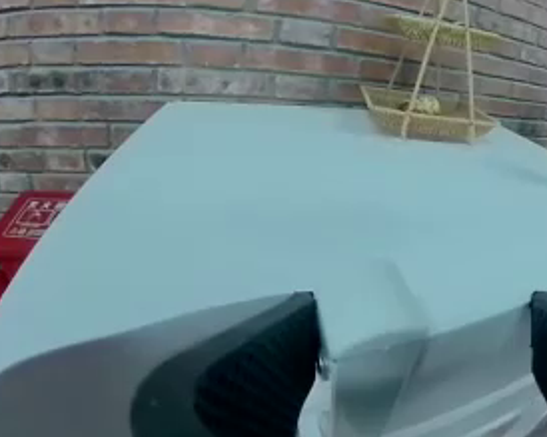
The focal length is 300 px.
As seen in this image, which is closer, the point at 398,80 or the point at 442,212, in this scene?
the point at 442,212

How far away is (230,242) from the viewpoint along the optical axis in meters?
0.202

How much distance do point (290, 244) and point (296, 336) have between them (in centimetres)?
11.7

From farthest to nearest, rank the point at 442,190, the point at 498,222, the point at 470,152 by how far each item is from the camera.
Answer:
the point at 470,152, the point at 442,190, the point at 498,222

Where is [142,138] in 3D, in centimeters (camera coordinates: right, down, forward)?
(-20.0, -10.9, 47.6)

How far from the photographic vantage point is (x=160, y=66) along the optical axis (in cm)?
61.0

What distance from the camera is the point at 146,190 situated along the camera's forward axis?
25.5cm

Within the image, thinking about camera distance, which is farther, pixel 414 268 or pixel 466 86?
pixel 466 86

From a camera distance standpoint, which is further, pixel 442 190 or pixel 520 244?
pixel 442 190

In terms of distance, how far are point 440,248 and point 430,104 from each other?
0.467 meters

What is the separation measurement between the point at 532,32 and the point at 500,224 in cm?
78.0

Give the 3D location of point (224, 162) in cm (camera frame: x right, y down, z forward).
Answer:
(-4.8, -5.2, 30.9)

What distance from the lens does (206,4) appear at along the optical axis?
0.542 metres

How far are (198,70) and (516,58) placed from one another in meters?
0.816

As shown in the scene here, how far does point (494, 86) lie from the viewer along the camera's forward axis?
0.612 metres

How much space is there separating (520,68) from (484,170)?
548 millimetres

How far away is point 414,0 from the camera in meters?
0.507

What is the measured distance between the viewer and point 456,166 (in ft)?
1.212

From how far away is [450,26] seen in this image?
0.364 m

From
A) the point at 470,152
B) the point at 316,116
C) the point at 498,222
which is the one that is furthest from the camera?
the point at 316,116

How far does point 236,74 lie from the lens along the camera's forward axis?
61.8 cm

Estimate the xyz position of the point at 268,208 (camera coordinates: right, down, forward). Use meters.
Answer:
(-0.004, -0.007, 0.233)

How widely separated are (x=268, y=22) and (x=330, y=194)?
0.481 m
